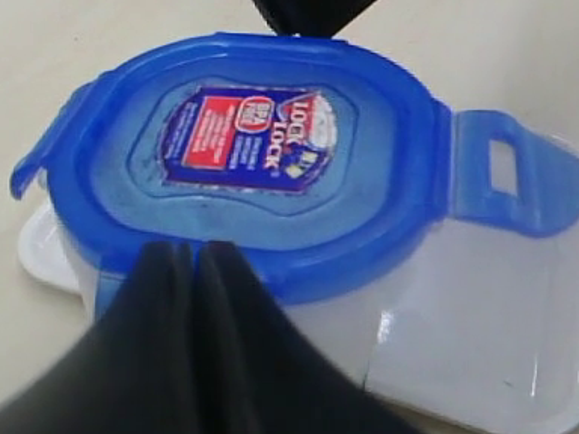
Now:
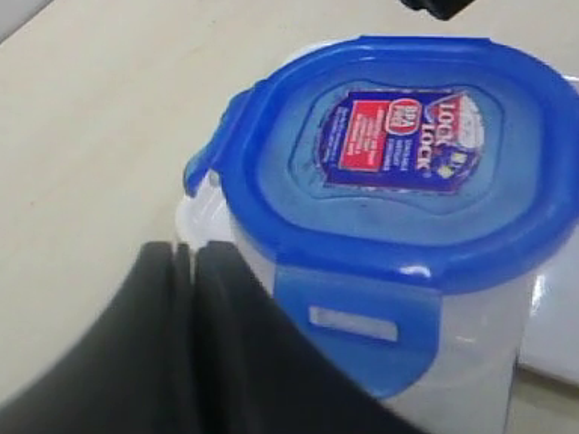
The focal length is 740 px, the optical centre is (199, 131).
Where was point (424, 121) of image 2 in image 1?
[276, 119]
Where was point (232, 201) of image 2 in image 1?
[58, 199]
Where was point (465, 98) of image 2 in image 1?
[319, 98]
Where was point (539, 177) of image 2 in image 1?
[391, 178]
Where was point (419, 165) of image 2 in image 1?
[268, 163]
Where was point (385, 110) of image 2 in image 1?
[236, 107]
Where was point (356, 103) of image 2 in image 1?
[207, 99]
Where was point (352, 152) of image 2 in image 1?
[197, 149]
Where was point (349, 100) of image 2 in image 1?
[199, 95]
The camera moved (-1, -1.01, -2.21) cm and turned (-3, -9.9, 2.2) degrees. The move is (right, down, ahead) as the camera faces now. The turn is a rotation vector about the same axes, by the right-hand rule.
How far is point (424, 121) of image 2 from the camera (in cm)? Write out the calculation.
In image 1: (276, 119)
Lens distortion: small
Corrected for the turn = (276, 119) rotated by (3, 9.9, -2.2) degrees = (408, 73)
Disparity in y = 73 − 121 = -48 px
Pixels from centre = 73 − 131 = -58 px
Depth = (focal length × move down − pixels from centre × move ahead) / disparity = (740 × (-1.01) − (-58) × (-2.21)) / (-48) = (-747.4 − 128.18) / (-48) = -875.58 / (-48) = 18.2 cm
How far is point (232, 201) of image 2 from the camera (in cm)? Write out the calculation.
In image 1: (58, 199)
Lens distortion: small
Corrected for the turn = (58, 199) rotated by (3, 9.9, -2.2) degrees = (190, 162)
Disparity in x = 190 − 232 = -42 px
Pixels from centre = 190 − 199 = -9 px
Depth = (focal length × move right − pixels from centre × move ahead) / disparity = (740 × (-1) − (-9) × (-2.21)) / (-42) = (-740 − 19.89) / (-42) = -759.89 / (-42) = 18.1 cm
